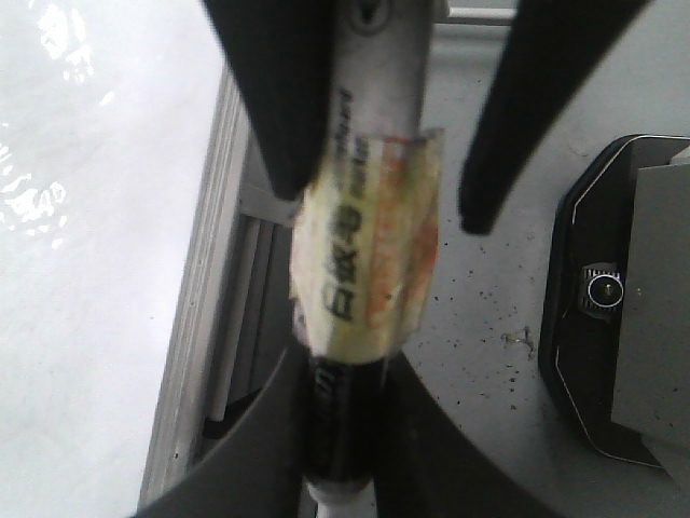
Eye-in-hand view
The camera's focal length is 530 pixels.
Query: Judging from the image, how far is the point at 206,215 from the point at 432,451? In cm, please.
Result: 19.1 cm
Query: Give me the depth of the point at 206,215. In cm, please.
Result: 24.6 cm
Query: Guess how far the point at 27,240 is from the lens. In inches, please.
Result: 8.1 in
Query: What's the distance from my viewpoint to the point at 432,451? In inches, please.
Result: 3.0 in
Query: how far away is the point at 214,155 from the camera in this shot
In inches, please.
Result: 9.7 in
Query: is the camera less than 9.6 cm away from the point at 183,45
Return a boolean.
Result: false
